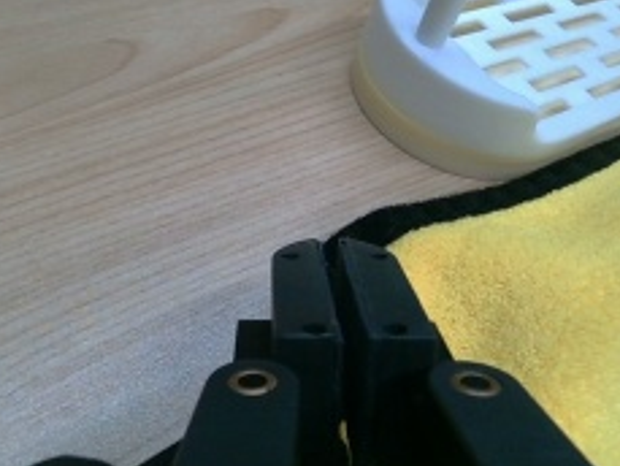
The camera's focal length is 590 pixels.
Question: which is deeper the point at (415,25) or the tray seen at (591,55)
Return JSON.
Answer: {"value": "tray seen at (591,55)"}

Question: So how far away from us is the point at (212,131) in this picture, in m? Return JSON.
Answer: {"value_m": 0.150}

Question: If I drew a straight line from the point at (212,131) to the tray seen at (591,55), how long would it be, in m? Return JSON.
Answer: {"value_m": 0.119}

